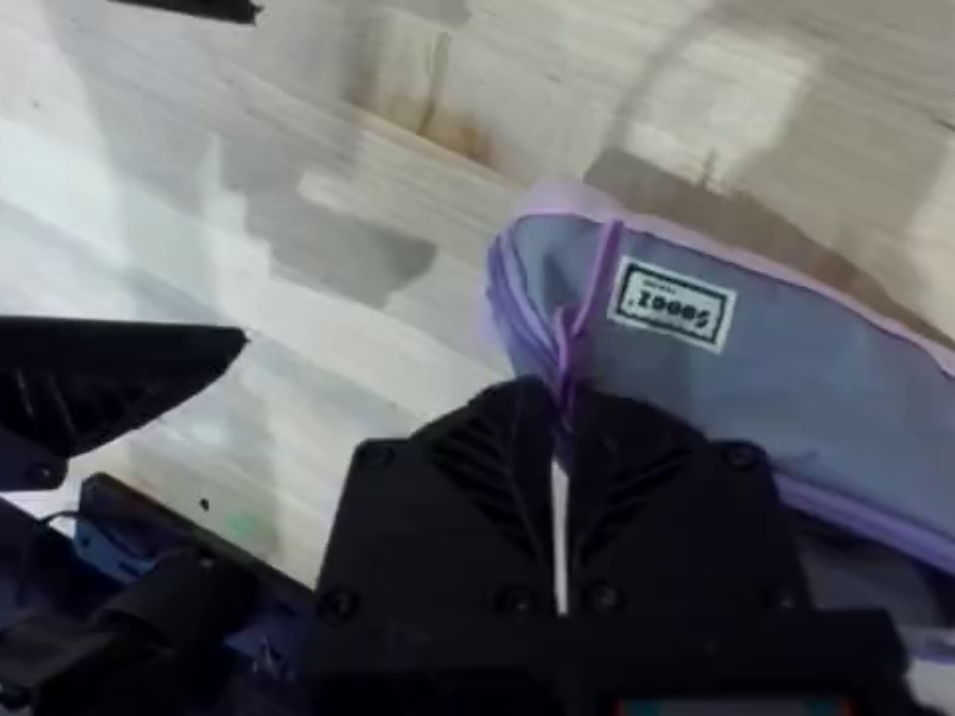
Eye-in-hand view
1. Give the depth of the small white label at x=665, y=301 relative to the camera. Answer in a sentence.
The z-distance from the camera to the small white label at x=665, y=301 is 217 millimeters.
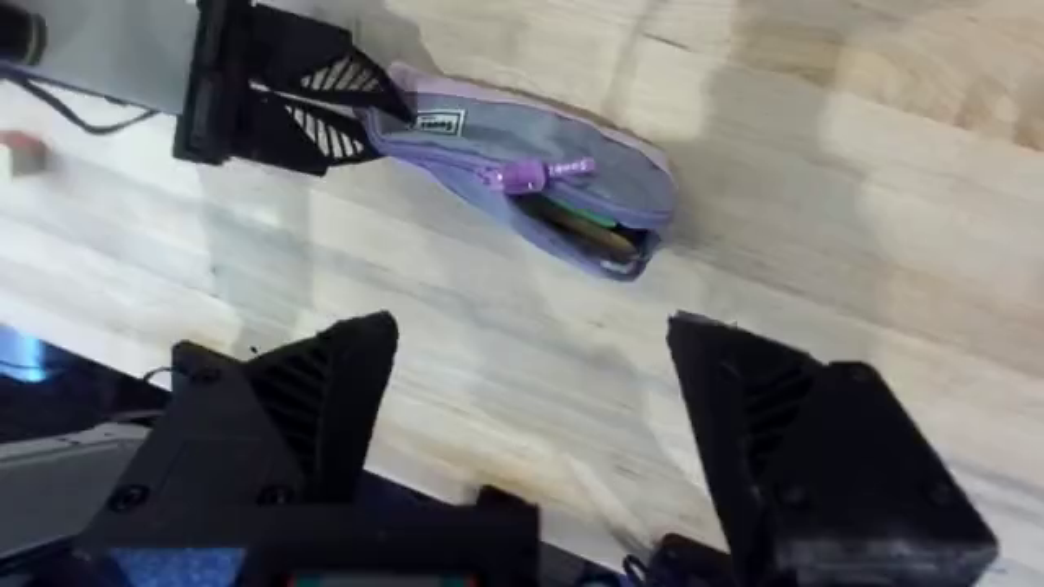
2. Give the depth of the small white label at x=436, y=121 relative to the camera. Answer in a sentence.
The z-distance from the camera to the small white label at x=436, y=121 is 379 millimeters.
